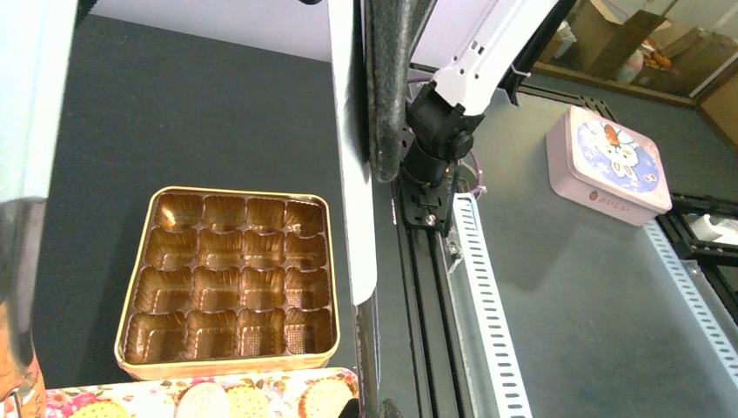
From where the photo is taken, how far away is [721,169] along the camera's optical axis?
7.974 ft

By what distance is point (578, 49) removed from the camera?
109.56 inches

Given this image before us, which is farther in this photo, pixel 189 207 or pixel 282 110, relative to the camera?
pixel 282 110

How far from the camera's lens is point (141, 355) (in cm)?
32.3

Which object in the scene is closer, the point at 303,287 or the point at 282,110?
the point at 303,287

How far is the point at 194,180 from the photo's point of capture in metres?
0.466

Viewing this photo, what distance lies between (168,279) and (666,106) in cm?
353.4

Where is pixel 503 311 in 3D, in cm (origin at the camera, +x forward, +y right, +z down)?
(47.5, 16.5, 12.5)

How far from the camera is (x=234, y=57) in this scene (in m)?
0.626

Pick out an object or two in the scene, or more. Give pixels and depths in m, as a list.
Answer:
- slotted rail (487, 288): 0.489 m
- tin (218, 360): 0.313 m
- pink box (609, 160): 0.642 m

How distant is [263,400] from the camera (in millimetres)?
336

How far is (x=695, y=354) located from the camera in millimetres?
518

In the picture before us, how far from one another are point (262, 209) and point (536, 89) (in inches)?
27.81

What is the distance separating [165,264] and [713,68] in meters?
3.857

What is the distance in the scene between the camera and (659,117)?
8.696 ft

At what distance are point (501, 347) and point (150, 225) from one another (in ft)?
1.318

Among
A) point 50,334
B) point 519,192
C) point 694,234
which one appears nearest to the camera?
point 50,334

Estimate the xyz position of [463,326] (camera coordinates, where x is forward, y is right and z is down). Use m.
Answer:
(0.447, 0.108, 0.136)
